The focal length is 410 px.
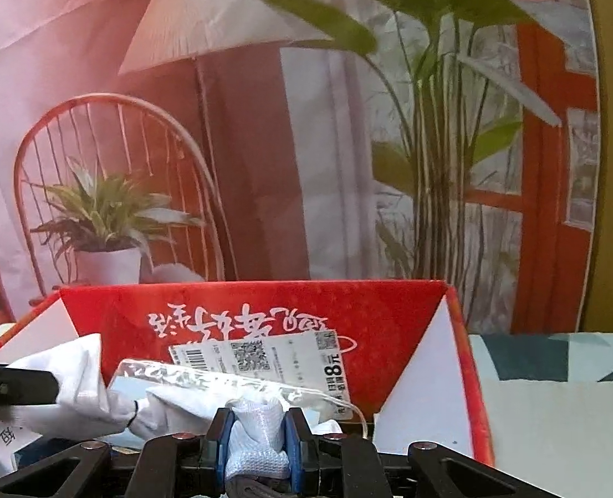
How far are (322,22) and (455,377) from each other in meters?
0.431

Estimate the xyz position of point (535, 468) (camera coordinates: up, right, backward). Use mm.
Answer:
(-153, 178, -243)

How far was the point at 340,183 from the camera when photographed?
20.65 inches

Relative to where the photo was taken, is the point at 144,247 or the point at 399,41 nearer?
the point at 399,41

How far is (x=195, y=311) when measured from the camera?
287mm

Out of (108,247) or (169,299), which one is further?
(108,247)

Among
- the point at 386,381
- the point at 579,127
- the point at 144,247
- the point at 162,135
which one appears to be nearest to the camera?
the point at 386,381

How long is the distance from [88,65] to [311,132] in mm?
349

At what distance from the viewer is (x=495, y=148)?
0.462m

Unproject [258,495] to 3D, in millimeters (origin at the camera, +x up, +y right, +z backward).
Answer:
(-74, -14, -109)

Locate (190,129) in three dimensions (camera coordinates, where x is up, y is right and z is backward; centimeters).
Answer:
(16.6, -15.2, -53.2)

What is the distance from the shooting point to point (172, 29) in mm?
479

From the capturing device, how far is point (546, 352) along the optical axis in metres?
0.380

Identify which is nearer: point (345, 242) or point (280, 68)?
point (280, 68)

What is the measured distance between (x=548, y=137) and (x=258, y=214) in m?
0.397

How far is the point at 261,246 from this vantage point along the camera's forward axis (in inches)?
22.76

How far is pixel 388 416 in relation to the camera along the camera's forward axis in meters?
0.257

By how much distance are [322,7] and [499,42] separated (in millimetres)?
211

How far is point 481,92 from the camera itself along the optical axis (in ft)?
1.450

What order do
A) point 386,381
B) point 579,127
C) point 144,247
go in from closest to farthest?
1. point 386,381
2. point 579,127
3. point 144,247

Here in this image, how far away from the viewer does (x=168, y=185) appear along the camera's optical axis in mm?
569

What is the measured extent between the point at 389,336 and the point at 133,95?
48.0cm

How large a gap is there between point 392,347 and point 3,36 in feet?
2.524
